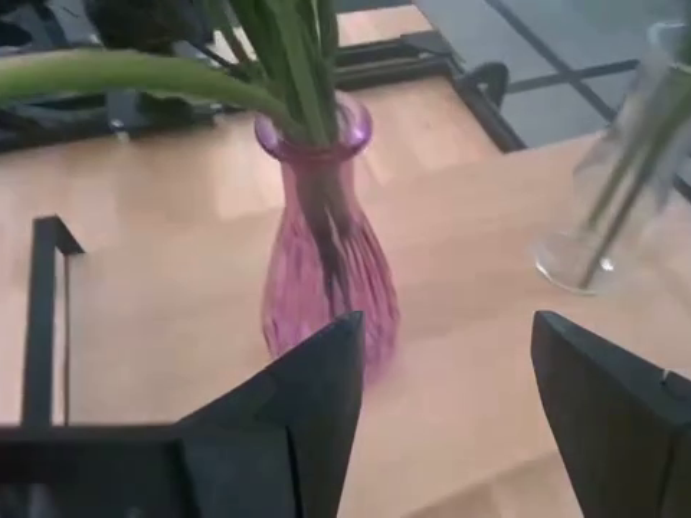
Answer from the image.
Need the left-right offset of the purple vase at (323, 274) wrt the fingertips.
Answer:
Left 4.1 centimetres.
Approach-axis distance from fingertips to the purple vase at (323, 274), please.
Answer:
Around 7.5 centimetres.
